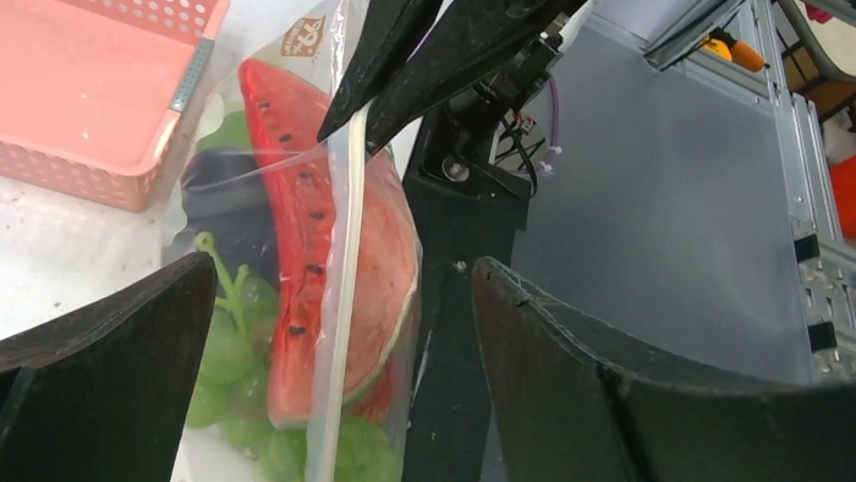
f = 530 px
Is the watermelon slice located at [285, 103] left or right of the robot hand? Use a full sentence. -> The lateral correction needed for the watermelon slice located at [285, 103] is to the left.
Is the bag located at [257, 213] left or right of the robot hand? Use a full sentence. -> The lateral correction needed for the bag located at [257, 213] is to the left.
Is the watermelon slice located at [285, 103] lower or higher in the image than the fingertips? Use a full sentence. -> The watermelon slice located at [285, 103] is higher in the image.
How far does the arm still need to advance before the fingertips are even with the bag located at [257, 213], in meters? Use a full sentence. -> Measured along the approach axis, the fingertips are short of the bag located at [257, 213] by 0.036 meters.
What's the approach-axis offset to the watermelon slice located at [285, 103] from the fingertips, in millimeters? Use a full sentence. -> In the gripper's forward direction, the gap from the tips to the watermelon slice located at [285, 103] measures 76 millimeters.
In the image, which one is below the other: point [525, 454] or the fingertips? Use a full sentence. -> Point [525, 454] appears below the fingertips in the image.
